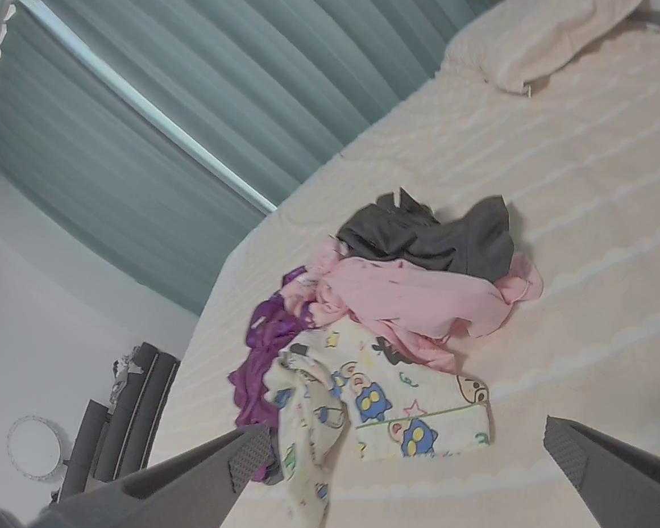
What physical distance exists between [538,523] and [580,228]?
0.276 meters

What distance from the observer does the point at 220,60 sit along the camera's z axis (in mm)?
1357

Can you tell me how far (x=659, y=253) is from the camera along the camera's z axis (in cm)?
15.2

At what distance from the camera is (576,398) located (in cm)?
15.7

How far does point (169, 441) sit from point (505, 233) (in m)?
1.121

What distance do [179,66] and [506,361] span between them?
1.908 m

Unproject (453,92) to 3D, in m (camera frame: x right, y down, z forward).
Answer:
(0.319, -0.483, 0.702)

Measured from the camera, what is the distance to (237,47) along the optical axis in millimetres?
1307

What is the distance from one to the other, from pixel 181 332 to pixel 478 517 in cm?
298.8

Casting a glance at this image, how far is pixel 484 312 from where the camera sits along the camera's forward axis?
9.44 inches

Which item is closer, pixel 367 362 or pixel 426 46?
pixel 367 362

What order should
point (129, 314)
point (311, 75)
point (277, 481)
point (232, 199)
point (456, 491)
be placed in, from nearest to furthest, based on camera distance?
point (456, 491)
point (277, 481)
point (311, 75)
point (232, 199)
point (129, 314)

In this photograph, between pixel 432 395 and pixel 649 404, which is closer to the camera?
pixel 649 404

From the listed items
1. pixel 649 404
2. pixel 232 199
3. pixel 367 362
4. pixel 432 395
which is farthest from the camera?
pixel 232 199

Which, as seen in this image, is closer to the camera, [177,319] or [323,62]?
[323,62]

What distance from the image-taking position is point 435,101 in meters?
0.768

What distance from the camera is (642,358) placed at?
0.130 m

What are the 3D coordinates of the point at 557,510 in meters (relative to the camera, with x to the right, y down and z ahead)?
(0.147, 0.173, 0.121)

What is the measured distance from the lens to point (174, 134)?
1.612 m

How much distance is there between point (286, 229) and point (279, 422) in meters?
0.802

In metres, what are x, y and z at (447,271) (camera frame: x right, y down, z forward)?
(0.116, 0.007, 0.277)

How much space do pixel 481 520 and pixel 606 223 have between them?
30.1 cm

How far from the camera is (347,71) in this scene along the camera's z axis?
52.65 inches
